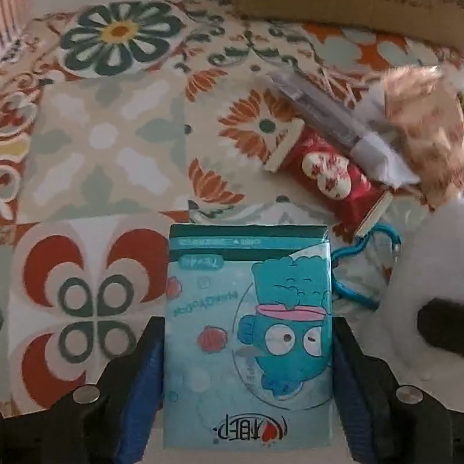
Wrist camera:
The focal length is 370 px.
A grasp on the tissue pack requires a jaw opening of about 5 cm.
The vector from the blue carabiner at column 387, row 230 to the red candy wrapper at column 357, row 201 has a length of 3 cm.
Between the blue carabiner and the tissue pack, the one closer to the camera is the tissue pack.
